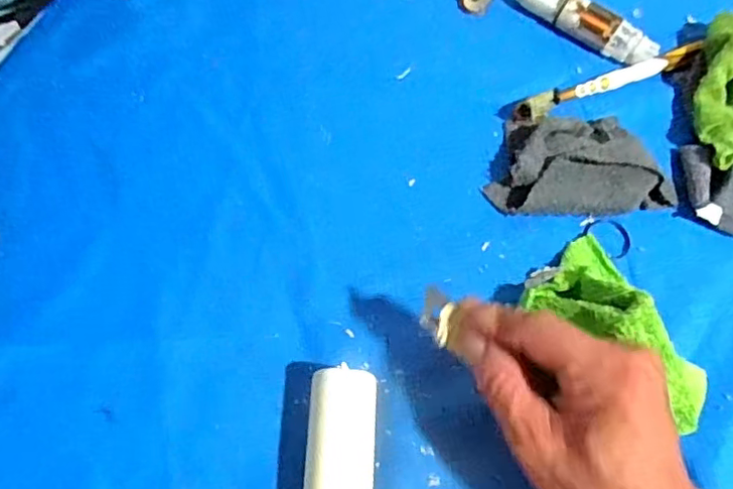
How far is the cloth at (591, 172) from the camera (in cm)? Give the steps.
Edges: (482, 189), (674, 189)
Actual size: about 12.7 cm
Size in the image = 674 - 482 = 192 px
Focal length: about 580 px
Depth = focal length * actual size / size in the image = 580 * 12.7 / 192 = 38.4 cm
